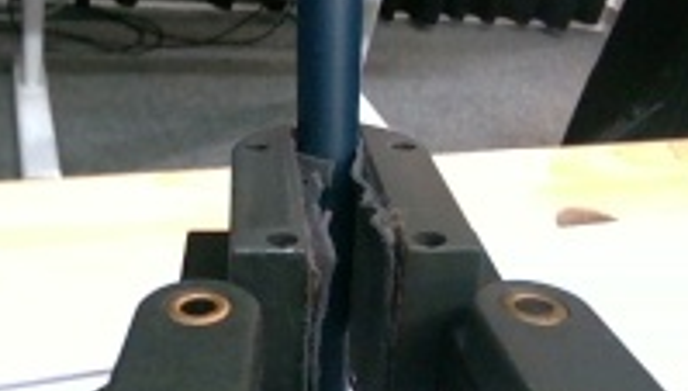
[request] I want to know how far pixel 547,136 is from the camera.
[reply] ~196.3 cm
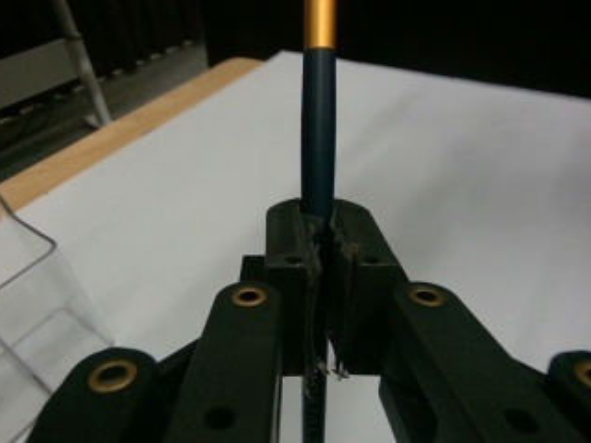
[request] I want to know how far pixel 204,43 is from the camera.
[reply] ~253.7 cm
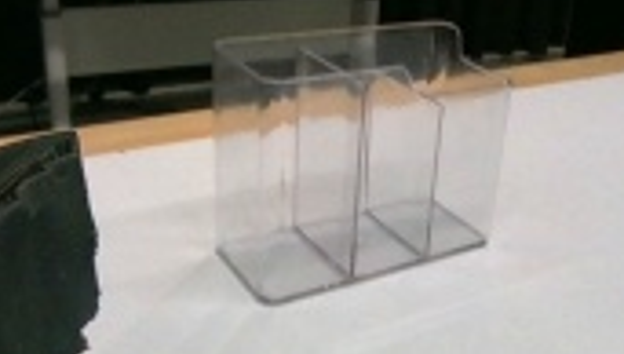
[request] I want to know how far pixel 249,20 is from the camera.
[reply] ~189.2 cm
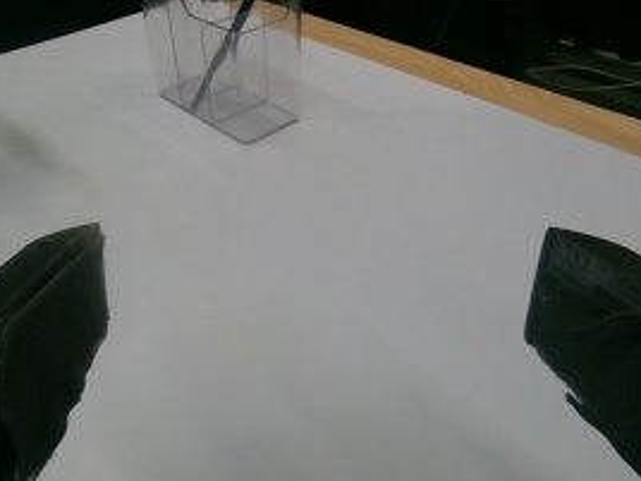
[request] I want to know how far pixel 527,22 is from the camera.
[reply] ~161.9 cm
